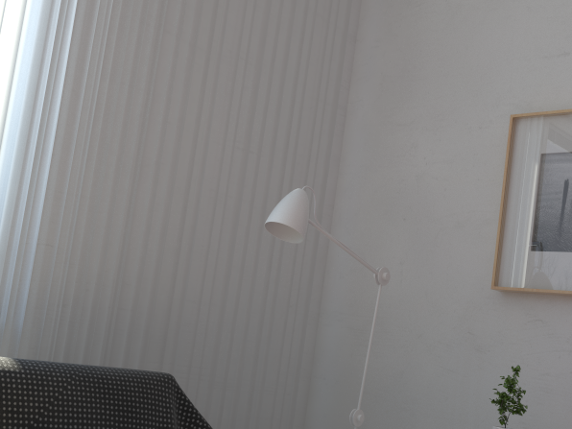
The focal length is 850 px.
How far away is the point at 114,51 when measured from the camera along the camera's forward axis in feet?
7.35

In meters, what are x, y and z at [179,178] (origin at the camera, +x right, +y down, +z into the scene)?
(-0.30, -0.10, 2.42)

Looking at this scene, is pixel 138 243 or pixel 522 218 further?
pixel 522 218

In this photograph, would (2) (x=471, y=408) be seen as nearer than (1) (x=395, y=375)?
Yes

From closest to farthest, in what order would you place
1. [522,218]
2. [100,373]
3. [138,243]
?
[100,373] → [138,243] → [522,218]

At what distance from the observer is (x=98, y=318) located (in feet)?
7.31

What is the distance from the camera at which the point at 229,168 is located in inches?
99.7

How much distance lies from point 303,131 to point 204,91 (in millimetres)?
448

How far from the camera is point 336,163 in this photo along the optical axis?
3.02 metres

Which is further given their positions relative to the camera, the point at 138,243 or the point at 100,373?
the point at 138,243

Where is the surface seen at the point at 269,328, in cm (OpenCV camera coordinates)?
(-5, 36, 265)

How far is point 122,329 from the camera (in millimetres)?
2275

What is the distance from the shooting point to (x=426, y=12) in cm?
291

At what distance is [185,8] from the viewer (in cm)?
241

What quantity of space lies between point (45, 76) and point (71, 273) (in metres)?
0.49

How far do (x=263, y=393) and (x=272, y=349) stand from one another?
0.46 feet

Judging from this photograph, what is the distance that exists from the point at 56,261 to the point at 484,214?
1.27 m

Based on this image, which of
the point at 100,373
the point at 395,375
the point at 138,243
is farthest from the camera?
the point at 395,375

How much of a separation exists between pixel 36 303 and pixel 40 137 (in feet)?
1.34

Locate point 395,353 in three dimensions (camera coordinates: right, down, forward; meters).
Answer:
(0.35, 0.44, 2.71)

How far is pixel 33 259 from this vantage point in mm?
2069

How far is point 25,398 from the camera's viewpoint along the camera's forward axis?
1.73m

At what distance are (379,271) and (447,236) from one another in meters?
0.37
